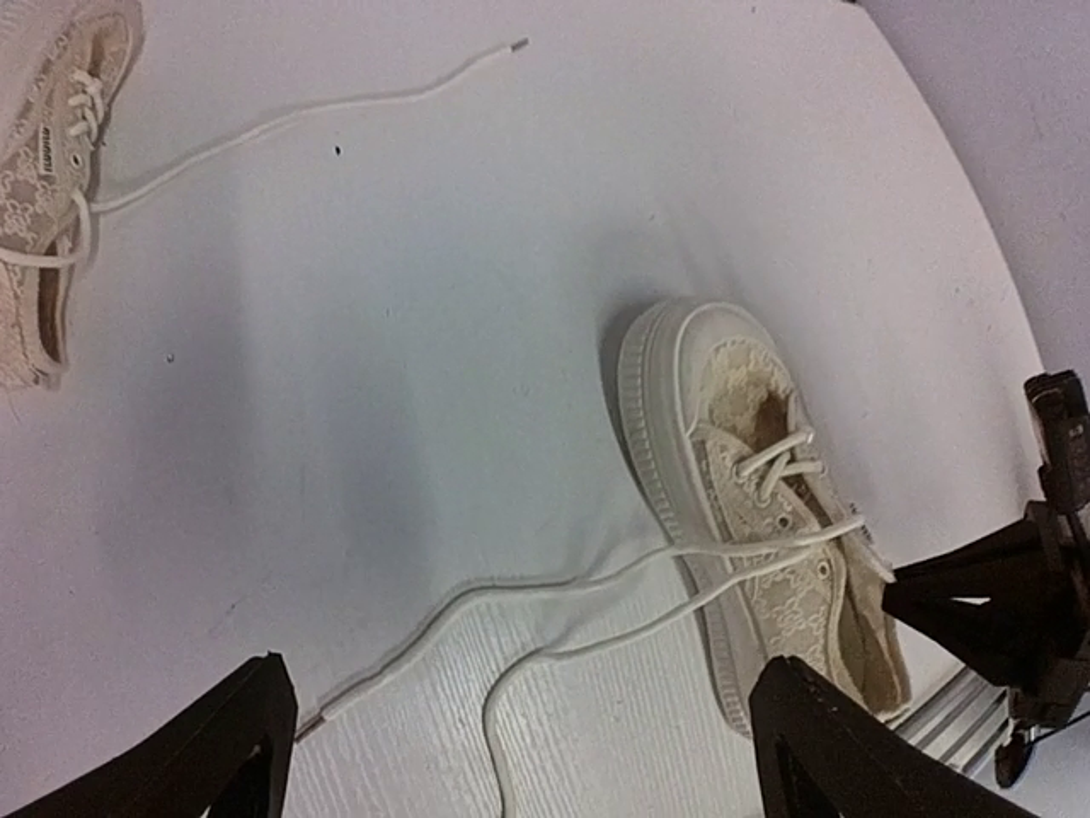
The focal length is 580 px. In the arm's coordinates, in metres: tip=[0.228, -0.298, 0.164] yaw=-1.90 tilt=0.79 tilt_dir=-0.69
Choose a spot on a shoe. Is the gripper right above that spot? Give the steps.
Shoe: pixel (58, 135)
Going straight down, the gripper lands at: (409, 611)
Error right in the image: about -0.195 m
Error up in the image: about 0.192 m
Image right, in the arm's axes = (cos(yaw), sin(yaw)) = (cos(-1.90), sin(-1.90)) = (-0.323, -0.946)
Image up, in the arm's axes = (-sin(yaw), cos(yaw)) = (0.946, -0.323)
Move = error right * image right + error up * image up = -0.195 * (-0.323, -0.946) + 0.192 * (0.946, -0.323) = (0.245, 0.122) m
Goal = tip + move = (0.228, -0.298) + (0.245, 0.122) = (0.473, -0.176) m
Distance to move = sqrt(0.245^2 + 0.122^2) = 0.274 m
Lined up (within 0.02 m)? 0.274 >= 0.02, so no
